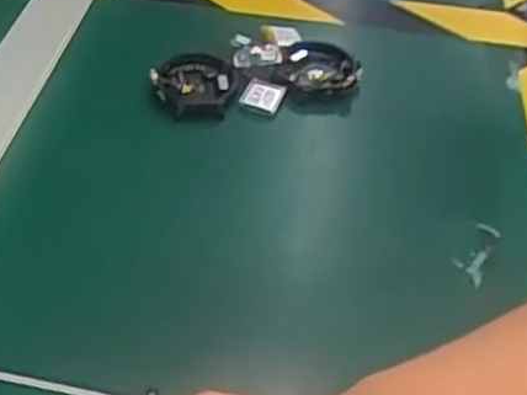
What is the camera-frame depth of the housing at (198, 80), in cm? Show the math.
Edges: (149, 79), (237, 79)
Actual size across the line of sight: about 5.1 cm
Size in the image = 237 - 149 = 88 px
Focal length: about 830 px
Distance from the camera = focal length * actual size / size in the image = 830 * 5.1 / 88 = 48.1 cm
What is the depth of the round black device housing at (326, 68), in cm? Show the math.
Edges: (281, 67), (362, 70)
Actual size across the line of sight: about 4.9 cm
Size in the image = sqrt((362 - 281)^2 + (70 - 67)^2) = 81 px
Distance from the camera = focal length * actual size / size in the image = 830 * 4.9 / 81 = 50.2 cm
